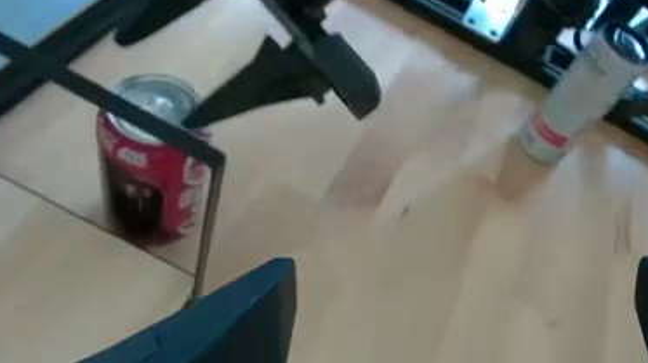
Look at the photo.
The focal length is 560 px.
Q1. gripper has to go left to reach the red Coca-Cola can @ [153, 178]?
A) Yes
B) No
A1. A

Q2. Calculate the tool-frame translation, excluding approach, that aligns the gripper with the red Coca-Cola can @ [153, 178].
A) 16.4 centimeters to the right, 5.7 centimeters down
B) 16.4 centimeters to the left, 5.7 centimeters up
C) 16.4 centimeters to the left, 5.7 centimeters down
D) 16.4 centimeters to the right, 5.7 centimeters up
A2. C

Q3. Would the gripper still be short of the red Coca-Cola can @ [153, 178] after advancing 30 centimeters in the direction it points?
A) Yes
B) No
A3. B

